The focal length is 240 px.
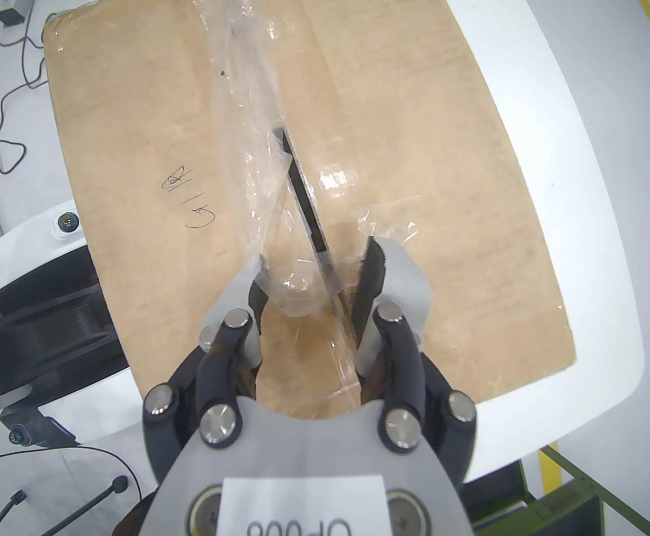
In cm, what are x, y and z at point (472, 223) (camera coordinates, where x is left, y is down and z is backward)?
(-8.8, -2.2, -13.1)

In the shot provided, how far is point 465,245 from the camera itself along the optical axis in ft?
0.431

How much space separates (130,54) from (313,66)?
10.5cm

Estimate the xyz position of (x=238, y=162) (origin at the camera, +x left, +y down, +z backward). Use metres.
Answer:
(0.041, -0.054, -0.129)

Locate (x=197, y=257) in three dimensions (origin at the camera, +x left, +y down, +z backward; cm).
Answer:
(6.2, -0.3, -12.9)

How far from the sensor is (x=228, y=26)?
0.423 ft

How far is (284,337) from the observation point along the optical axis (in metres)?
0.130

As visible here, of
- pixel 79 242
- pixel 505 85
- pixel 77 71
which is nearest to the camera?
pixel 77 71

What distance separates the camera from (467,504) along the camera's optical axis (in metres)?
0.823

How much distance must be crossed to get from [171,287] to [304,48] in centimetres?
15.1

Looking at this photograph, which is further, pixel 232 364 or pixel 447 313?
pixel 447 313

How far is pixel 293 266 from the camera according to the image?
0.427 feet

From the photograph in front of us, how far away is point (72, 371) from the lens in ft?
1.970

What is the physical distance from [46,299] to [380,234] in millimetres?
879

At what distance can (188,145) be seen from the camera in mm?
129

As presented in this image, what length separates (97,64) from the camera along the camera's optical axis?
0.128m

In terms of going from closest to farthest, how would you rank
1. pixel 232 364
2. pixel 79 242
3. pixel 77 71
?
pixel 232 364 → pixel 77 71 → pixel 79 242

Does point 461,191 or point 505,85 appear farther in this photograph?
point 505,85

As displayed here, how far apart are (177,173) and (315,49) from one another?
0.104 m

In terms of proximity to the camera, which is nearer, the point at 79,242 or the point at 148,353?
the point at 148,353

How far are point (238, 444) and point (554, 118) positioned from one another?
478mm

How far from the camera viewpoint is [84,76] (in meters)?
0.128

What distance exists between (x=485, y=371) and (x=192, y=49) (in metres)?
0.246
